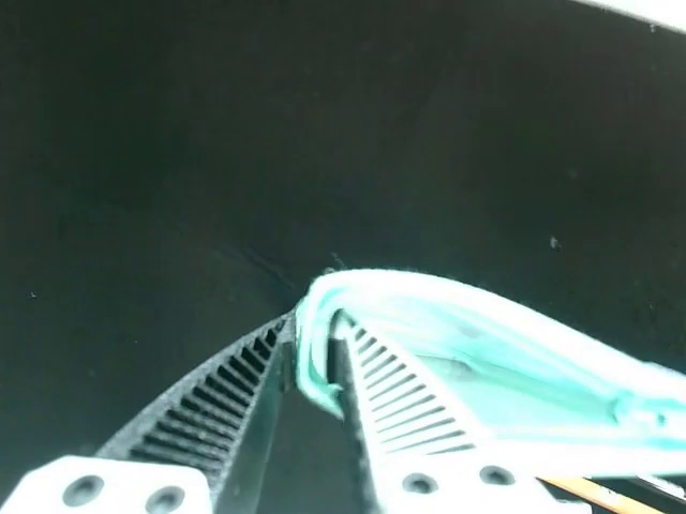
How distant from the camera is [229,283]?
0.287 meters

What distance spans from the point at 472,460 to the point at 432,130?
245 millimetres

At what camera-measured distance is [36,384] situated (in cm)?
28.1

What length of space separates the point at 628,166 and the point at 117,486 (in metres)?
0.320

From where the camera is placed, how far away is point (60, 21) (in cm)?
29.8

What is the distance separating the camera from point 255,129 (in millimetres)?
294

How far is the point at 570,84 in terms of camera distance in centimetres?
29.9

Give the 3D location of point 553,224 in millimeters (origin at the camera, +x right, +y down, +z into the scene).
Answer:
(132, -16, 293)

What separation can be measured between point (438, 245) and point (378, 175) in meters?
0.056

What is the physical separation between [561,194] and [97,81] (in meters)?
0.288

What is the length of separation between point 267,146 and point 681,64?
10.26 inches

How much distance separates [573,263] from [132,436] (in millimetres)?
274

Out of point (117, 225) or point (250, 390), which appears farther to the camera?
point (117, 225)

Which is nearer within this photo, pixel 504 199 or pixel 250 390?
pixel 250 390

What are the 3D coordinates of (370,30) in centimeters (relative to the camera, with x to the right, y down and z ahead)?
(2.3, -13.5, 30.0)

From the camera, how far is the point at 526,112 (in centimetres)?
29.7

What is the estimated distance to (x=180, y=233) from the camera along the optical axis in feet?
0.948

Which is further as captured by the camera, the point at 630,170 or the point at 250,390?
the point at 630,170

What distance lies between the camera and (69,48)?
29.7cm

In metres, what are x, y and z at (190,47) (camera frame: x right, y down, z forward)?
(-0.086, -0.124, 0.298)

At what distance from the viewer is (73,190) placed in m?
0.290
